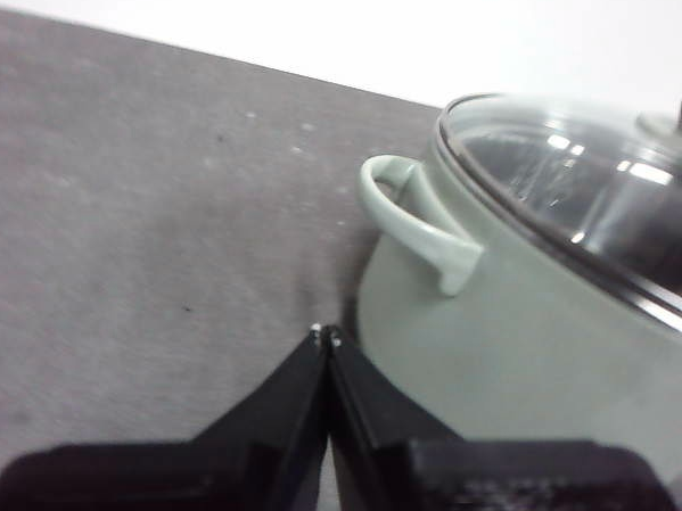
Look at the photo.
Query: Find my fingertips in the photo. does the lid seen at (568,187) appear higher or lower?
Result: higher
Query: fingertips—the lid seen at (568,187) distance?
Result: 10.3 in
